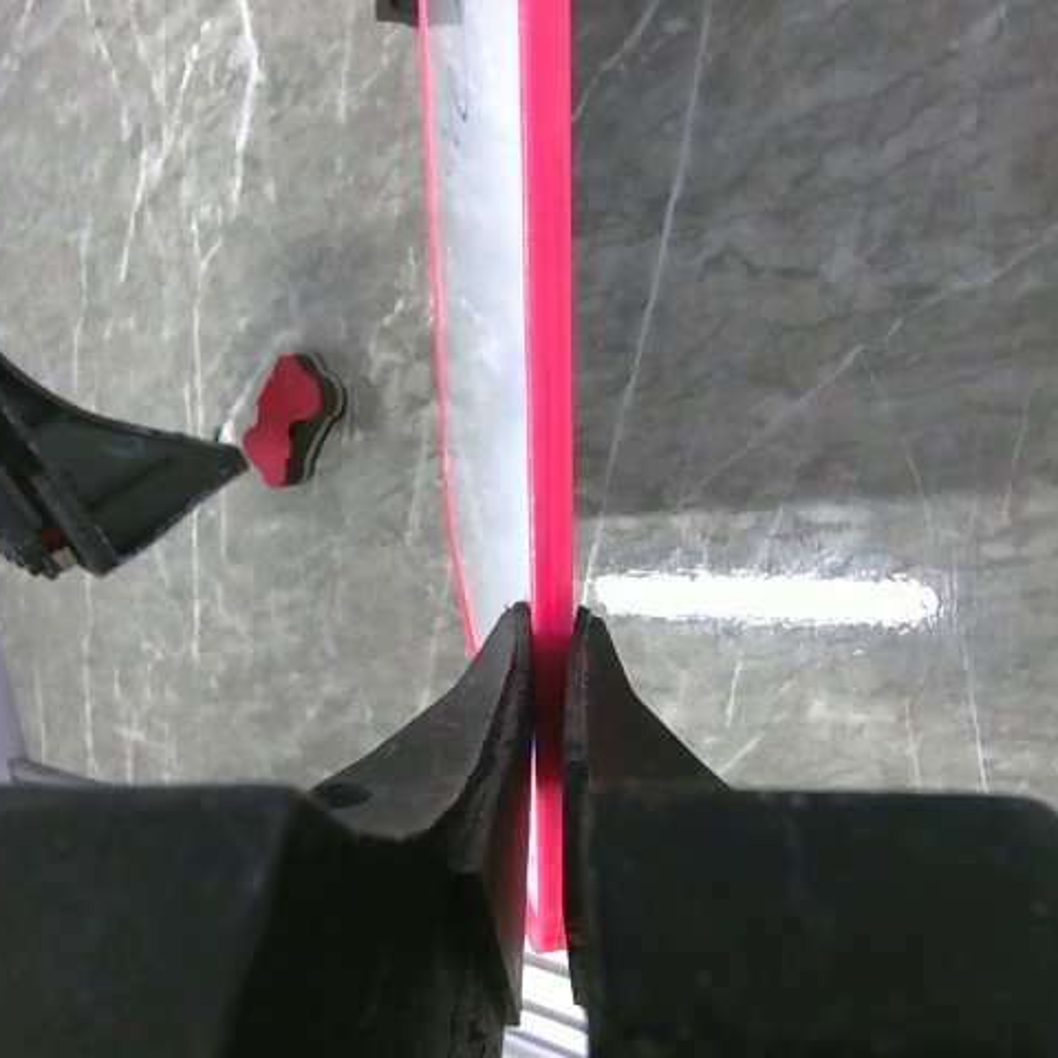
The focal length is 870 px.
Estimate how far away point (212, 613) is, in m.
0.550
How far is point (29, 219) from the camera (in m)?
0.578
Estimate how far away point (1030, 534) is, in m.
0.277
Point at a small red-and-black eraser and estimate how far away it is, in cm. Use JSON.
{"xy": [303, 397], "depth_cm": 43.1}
